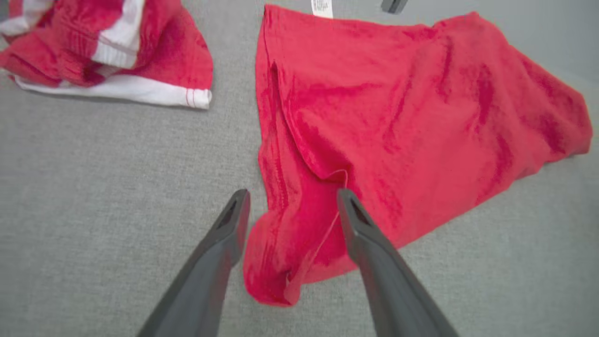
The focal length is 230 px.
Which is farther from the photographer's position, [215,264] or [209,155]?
[209,155]

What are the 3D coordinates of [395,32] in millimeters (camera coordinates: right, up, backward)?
(116, 157, -272)

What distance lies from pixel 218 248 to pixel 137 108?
163mm

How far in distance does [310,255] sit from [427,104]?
7.09 inches

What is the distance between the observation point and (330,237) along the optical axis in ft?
0.481

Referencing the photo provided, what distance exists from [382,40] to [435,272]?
24.9 centimetres

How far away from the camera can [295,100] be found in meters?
0.197

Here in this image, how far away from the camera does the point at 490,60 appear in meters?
0.224

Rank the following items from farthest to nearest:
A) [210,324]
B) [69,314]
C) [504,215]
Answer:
1. [504,215]
2. [69,314]
3. [210,324]

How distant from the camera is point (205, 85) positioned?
0.608ft

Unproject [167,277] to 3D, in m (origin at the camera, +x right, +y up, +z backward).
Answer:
(-0.079, -0.068, -0.136)

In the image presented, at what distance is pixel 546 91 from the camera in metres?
0.227

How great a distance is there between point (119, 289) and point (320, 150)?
0.154 metres

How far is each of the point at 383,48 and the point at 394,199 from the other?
18.7 cm

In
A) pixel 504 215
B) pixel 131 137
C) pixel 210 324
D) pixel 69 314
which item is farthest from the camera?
pixel 504 215

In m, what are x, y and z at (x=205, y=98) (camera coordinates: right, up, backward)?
(-0.072, 0.051, -0.179)

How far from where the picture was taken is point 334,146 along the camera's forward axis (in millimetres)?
170

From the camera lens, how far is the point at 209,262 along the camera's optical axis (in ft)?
0.228

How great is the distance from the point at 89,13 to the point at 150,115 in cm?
7.2

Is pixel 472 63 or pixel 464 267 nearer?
pixel 464 267

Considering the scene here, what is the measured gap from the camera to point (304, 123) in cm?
18.8

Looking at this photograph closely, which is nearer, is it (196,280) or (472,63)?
(196,280)

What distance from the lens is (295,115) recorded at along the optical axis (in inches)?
7.67
